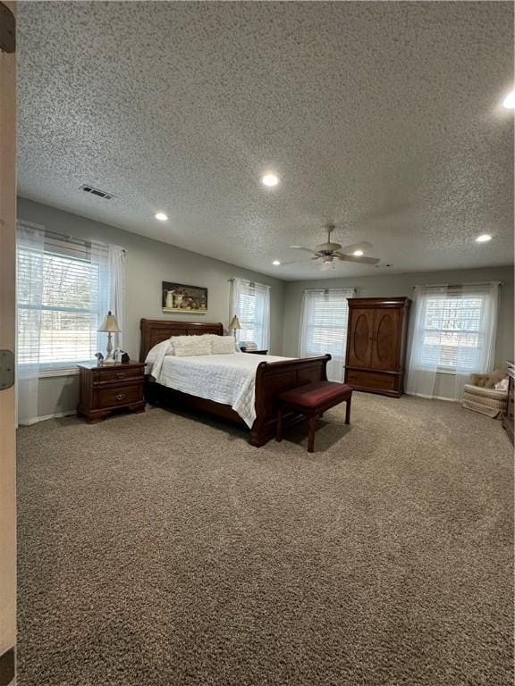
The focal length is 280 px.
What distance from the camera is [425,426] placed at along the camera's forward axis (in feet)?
12.8

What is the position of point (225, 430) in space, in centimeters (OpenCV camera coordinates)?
(-39, 107, 345)

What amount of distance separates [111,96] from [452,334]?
6.15 metres

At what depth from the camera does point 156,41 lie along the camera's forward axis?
1.31 m

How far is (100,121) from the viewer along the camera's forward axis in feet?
6.07

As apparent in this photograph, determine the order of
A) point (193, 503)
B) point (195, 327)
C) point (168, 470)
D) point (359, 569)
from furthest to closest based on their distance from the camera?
point (195, 327) → point (168, 470) → point (193, 503) → point (359, 569)

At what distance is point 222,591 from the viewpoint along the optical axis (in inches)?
54.3

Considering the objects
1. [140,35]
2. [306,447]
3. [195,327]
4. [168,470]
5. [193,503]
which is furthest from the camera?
[195,327]

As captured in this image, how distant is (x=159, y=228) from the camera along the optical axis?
3.88 metres

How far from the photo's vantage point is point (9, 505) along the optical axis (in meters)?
0.69

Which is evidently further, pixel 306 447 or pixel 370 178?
pixel 306 447

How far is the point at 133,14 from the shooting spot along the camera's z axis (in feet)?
3.93

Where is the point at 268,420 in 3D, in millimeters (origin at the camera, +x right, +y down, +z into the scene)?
(127, 880, 3180)

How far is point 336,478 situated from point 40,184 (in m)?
3.99

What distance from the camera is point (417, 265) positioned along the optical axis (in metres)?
5.18

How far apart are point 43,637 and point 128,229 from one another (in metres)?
4.13

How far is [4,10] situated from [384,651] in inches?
94.7

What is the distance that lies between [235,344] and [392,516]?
384 cm

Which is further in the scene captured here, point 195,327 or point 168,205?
point 195,327

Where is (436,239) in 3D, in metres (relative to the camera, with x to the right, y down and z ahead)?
(2.39, -1.38, 3.73)

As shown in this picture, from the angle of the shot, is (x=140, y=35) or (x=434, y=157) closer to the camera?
(x=140, y=35)

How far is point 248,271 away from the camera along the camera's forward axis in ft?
20.6

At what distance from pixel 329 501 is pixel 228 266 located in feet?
15.5
